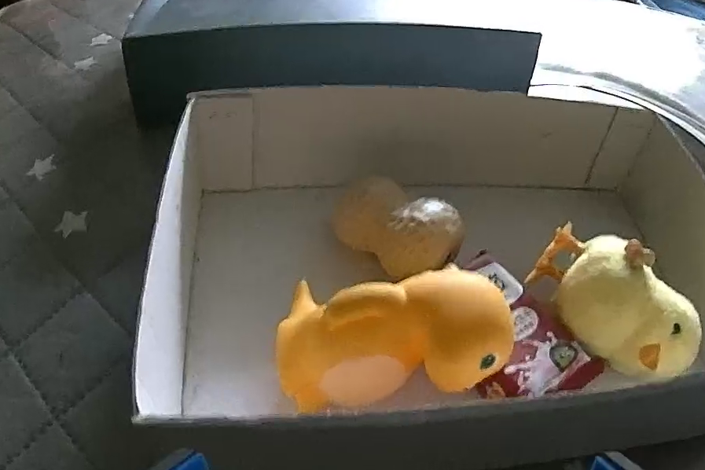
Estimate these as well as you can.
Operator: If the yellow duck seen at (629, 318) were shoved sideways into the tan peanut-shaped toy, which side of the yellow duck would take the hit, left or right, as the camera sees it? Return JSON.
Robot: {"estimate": "left"}
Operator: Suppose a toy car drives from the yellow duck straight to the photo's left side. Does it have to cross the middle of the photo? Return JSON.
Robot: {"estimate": "yes"}
